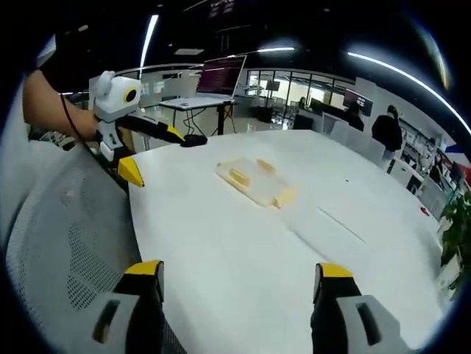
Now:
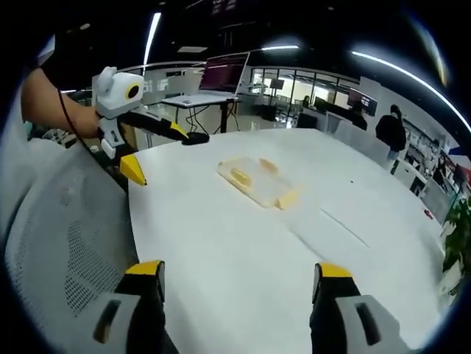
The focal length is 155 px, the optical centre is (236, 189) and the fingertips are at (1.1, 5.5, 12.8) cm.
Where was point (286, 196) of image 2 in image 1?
[283, 195]
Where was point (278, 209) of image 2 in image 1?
[276, 207]
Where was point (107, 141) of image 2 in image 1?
[105, 144]
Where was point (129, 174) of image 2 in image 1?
[127, 176]
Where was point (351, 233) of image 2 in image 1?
[348, 231]
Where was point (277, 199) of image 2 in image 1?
[274, 198]
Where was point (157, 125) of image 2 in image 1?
[154, 128]
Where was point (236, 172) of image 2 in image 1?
[235, 173]
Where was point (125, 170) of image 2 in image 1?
[123, 172]
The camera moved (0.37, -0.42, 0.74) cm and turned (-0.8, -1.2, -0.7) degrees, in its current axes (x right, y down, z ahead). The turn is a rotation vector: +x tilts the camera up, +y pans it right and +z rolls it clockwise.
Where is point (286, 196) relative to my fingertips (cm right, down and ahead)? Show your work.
Same point in image 1: (283, 195)
Lens distortion: small
Corrected for the turn = (283, 195) rotated by (0.8, 1.2, 0.7) degrees = (286, 193)
Shift in y = 193 - 196 = -3 px, too small to triangulate
Depth by eye ≈ 31.5 cm
Right of the camera ≈ 10.6 cm
Down from the camera ≈ 1.5 cm
From the fingertips = (right, down, depth) - fingertips = (10.6, 1.5, 31.5) - (1.1, 5.5, 12.8) = (9.5, -4.0, 18.7) cm
Is that point where the fingertips would close? no
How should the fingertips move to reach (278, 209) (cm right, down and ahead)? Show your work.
Same point in image 1: (276, 207)
Lens distortion: small
Corrected for the turn = (276, 207) rotated by (0.8, 1.2, 0.7) degrees = (279, 205)
Shift in y = 205 - 209 = -4 px, too small to triangulate
Depth by eye ≈ 29.1 cm
Right of the camera ≈ 8.1 cm
Down from the camera ≈ 3.9 cm
From the fingertips = (right, down, depth) - fingertips = (8.1, 3.9, 29.1) - (1.1, 5.5, 12.8) = (7.0, -1.6, 16.3) cm
Is that point where the fingertips would close? no
